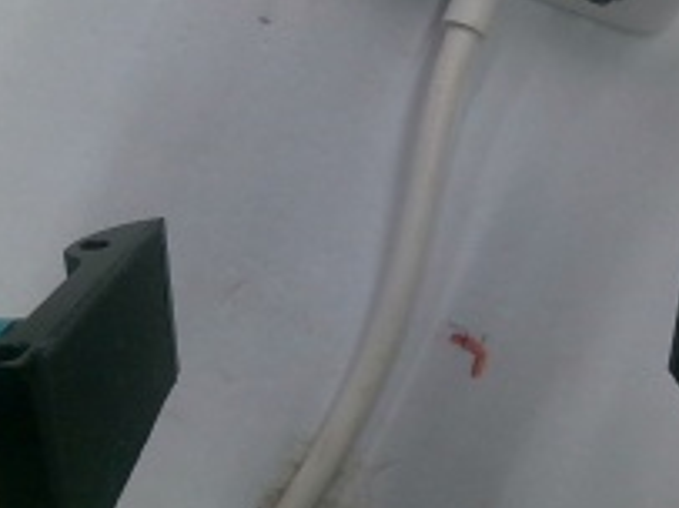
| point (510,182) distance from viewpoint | 168 mm. |
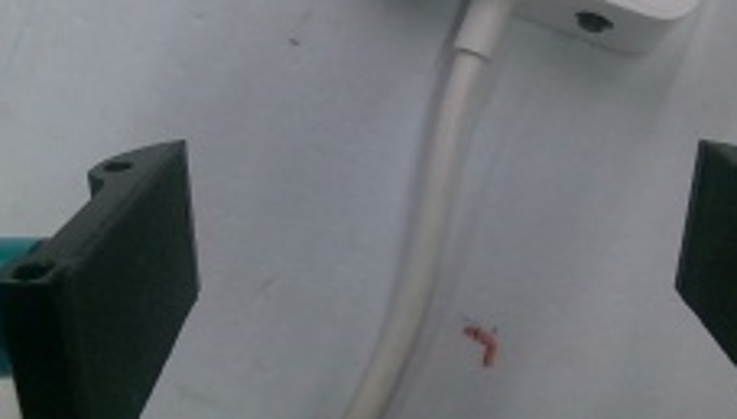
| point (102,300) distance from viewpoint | 79 mm. |
